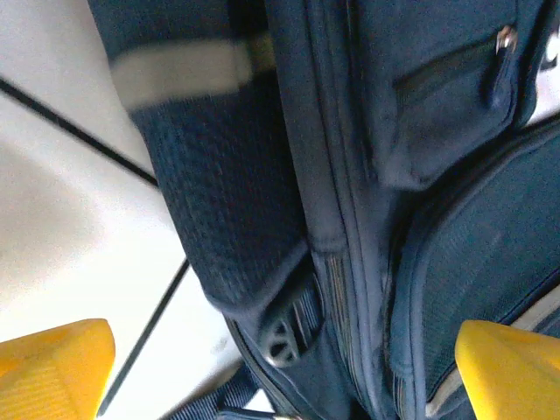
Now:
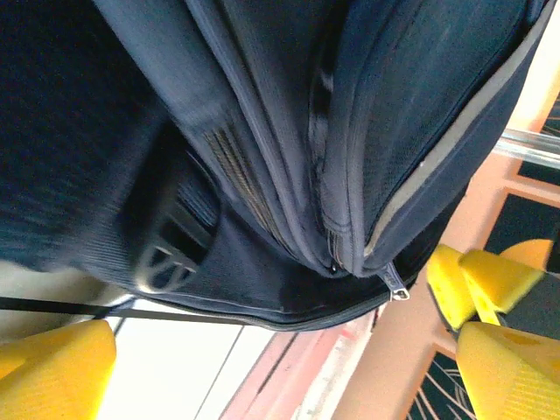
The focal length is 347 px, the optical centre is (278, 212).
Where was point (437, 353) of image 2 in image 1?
out of view
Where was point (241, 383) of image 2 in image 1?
out of view
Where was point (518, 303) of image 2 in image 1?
out of view
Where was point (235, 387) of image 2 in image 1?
out of view
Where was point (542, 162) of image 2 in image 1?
out of view
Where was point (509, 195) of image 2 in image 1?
out of view
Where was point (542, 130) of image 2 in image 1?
out of view
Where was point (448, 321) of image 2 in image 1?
out of view
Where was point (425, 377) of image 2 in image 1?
out of view
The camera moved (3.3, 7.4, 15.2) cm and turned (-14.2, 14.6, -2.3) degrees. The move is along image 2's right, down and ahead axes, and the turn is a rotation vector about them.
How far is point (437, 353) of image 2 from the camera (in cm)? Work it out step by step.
Match in image 1: out of view, so can't triangulate
Depth by eye ≈ 65.4 cm
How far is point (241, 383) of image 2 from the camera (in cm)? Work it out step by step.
Match in image 1: out of view, so can't triangulate
Depth by eye ≈ 25.4 cm
